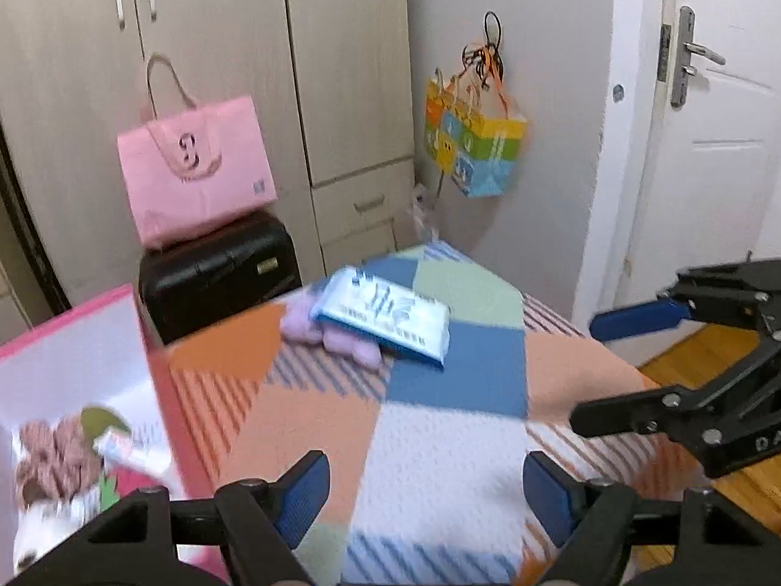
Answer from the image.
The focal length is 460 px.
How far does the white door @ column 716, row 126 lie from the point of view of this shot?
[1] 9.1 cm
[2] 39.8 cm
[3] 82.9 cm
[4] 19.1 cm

3

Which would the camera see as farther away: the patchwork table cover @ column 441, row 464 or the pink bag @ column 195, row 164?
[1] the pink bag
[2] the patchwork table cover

1

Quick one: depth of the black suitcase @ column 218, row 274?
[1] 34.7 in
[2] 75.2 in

1

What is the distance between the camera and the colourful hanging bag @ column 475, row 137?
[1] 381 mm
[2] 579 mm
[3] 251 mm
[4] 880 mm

4

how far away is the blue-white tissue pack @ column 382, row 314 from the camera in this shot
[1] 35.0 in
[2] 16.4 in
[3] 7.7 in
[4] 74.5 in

2

